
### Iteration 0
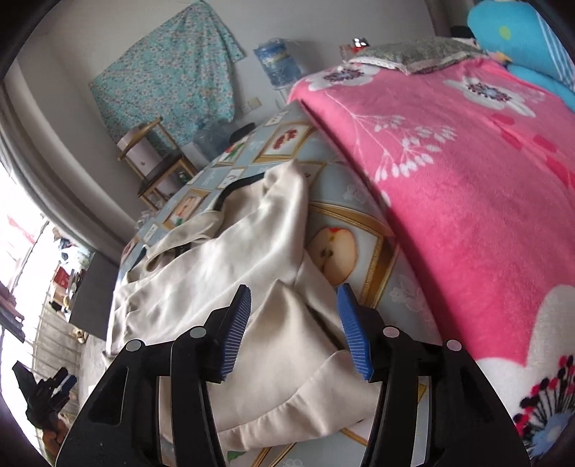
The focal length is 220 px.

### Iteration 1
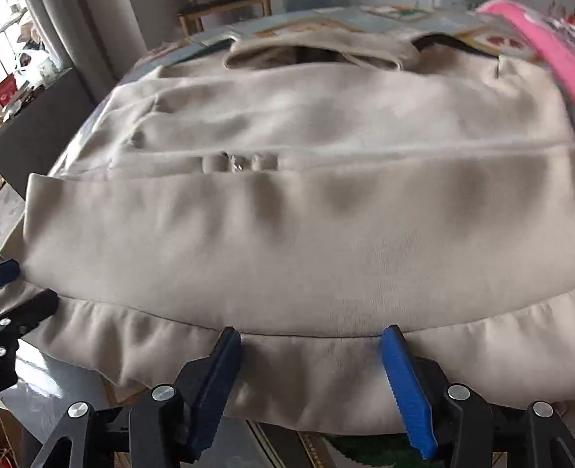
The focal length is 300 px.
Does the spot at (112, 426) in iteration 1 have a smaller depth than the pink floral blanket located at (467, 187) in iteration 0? yes
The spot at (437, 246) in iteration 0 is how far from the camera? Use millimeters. about 177 mm
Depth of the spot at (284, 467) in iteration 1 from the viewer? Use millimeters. about 100 mm
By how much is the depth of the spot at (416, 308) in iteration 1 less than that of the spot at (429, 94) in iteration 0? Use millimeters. 196 mm
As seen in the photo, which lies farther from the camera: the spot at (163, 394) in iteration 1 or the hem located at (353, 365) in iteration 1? the hem located at (353, 365) in iteration 1
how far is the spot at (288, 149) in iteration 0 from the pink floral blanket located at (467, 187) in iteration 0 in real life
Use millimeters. about 309 mm
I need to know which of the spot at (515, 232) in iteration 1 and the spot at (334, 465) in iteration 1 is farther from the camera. the spot at (515, 232) in iteration 1
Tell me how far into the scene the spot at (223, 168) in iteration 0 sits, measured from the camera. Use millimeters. about 550 mm
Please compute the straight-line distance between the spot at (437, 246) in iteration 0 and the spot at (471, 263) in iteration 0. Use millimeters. about 39 mm
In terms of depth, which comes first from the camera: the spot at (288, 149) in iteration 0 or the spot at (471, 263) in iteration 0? the spot at (471, 263) in iteration 0
